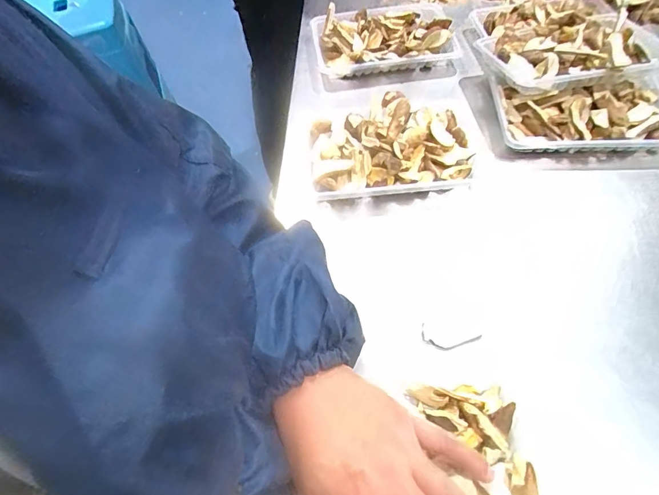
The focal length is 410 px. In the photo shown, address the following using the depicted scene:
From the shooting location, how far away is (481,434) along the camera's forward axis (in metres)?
0.319

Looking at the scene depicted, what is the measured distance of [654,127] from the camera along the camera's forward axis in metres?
0.502

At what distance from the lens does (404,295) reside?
484mm

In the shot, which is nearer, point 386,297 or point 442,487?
point 442,487

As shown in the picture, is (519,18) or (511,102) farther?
(519,18)

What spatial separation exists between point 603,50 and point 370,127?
12.10 inches

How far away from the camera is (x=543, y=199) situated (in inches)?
19.00

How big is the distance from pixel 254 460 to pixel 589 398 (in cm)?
30.3

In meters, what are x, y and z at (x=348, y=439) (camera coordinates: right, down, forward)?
(0.013, 0.128, 0.275)

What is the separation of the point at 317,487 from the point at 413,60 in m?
0.557

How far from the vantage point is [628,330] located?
1.274ft

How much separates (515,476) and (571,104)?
43.9 centimetres

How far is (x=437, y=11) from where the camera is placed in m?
0.651

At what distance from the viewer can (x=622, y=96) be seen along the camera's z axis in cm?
53.2

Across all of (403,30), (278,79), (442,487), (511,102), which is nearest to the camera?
(442,487)

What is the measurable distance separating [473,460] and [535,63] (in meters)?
0.481

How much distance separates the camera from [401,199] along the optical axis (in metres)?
0.488

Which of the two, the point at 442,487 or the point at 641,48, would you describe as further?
the point at 641,48

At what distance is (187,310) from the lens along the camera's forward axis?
190mm

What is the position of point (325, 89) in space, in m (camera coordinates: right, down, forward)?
(-0.006, -0.234, 0.611)

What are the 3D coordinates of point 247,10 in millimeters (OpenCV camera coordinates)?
(-201, -582, 1016)

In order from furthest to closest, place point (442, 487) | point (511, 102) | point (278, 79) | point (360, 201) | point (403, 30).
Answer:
point (278, 79), point (403, 30), point (511, 102), point (360, 201), point (442, 487)

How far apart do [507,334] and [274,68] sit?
91.4cm
